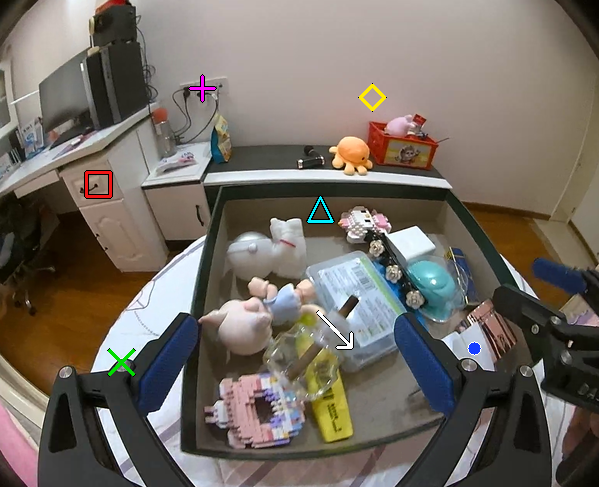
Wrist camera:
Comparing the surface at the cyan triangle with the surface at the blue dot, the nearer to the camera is the surface at the blue dot.
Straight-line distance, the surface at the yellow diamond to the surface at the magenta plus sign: 85 centimetres.
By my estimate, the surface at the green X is 6 centimetres from the camera.
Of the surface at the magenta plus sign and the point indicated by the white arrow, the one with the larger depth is the surface at the magenta plus sign.
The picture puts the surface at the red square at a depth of 65 centimetres.
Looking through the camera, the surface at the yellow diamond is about 102 centimetres away.
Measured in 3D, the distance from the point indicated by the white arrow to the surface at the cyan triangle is 15 centimetres.
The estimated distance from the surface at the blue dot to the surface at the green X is 20 centimetres.
